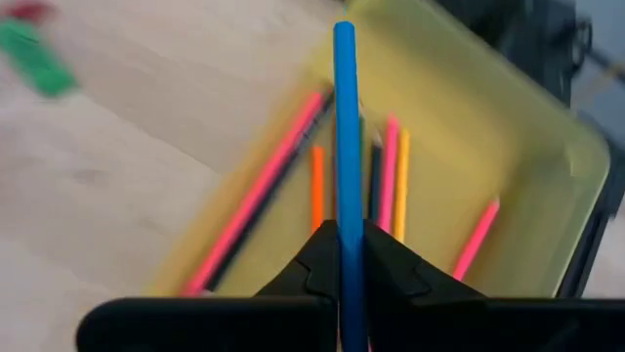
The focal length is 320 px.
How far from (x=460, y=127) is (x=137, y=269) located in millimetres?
250

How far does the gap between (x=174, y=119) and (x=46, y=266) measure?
11.4cm

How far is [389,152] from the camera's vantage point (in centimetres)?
23.1

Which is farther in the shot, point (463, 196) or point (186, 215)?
point (463, 196)

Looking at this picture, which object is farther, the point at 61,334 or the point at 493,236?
the point at 493,236

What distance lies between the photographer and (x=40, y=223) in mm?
187

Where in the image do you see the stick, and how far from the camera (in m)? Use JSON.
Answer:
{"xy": [344, 147], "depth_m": 0.093}

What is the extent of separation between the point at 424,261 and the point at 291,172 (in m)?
0.153

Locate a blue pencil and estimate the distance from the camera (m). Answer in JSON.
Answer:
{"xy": [344, 116], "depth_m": 0.095}

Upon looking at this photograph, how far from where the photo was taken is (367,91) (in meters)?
0.237

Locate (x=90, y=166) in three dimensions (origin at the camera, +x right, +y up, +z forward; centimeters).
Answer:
(-14.0, 0.7, 19.5)

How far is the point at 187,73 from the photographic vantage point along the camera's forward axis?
0.213m

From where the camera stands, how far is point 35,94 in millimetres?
193

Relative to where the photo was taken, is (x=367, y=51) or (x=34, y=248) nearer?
(x=34, y=248)

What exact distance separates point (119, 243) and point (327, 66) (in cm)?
18.3

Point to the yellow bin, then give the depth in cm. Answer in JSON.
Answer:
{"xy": [547, 176], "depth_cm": 21.8}

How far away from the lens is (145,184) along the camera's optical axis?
0.658 feet

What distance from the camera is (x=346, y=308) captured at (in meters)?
0.082

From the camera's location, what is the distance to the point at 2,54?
0.192 meters

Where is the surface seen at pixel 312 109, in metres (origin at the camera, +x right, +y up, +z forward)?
(-0.002, 0.049, 0.225)
